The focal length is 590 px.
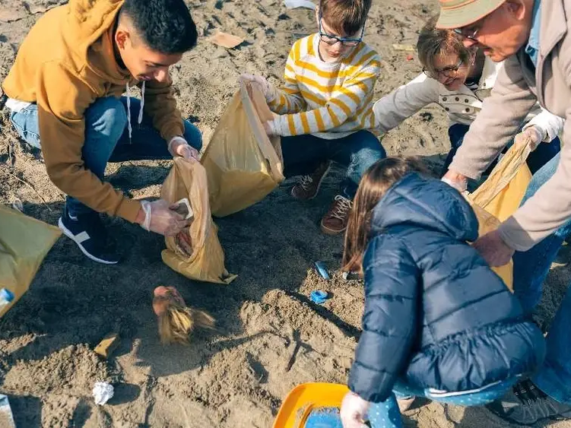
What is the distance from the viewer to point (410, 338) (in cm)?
188

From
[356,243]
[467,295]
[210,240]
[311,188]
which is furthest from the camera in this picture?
[311,188]

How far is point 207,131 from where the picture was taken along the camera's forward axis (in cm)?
390

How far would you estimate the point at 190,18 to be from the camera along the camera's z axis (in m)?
2.27

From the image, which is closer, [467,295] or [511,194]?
[467,295]

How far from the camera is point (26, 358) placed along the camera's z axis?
2401mm

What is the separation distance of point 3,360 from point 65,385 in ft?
0.91

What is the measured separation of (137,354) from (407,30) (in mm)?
4063

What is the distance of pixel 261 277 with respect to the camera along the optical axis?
9.92ft

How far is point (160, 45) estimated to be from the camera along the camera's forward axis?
86.1 inches

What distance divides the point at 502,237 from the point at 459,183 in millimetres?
616

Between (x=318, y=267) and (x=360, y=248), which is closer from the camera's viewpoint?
(x=360, y=248)

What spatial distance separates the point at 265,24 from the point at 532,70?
3.27m

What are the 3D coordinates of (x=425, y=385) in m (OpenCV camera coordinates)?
(0.46, 0.56, 1.97)

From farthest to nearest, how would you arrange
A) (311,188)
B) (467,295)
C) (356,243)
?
(311,188)
(356,243)
(467,295)

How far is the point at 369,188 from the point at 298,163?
131 cm

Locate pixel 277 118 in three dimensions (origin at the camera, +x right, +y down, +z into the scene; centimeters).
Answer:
(-4, -51, 313)

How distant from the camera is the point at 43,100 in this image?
7.77 ft

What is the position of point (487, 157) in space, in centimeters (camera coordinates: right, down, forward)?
(91, -25, 270)

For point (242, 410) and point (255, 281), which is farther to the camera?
point (255, 281)

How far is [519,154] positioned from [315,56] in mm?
1152

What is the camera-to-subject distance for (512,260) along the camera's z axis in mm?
2710

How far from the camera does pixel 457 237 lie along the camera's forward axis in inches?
77.4
